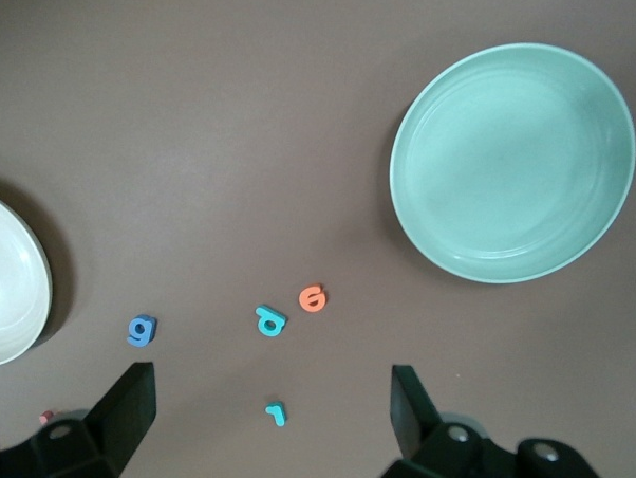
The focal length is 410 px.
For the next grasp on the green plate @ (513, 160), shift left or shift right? Right
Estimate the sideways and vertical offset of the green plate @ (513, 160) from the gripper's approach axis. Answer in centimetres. Right 19.8 centimetres; up 9.4 centimetres
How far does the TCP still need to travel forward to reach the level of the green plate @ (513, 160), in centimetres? 20.4 centimetres
